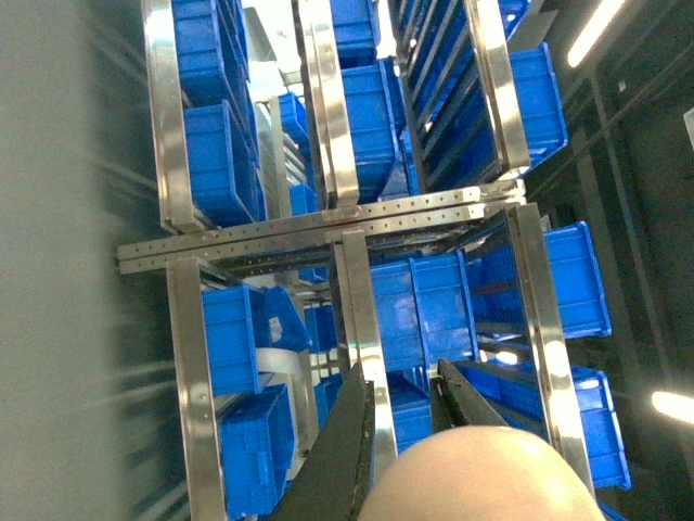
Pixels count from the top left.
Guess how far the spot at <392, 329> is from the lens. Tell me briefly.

It's 1.41 metres away.

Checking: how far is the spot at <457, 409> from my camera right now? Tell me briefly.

It's roughly 0.09 metres from the lens.

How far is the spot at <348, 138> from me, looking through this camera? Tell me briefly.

The camera is 1.38 metres from the spot at <348, 138>.

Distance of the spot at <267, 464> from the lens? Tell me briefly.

It's 1.47 metres away.

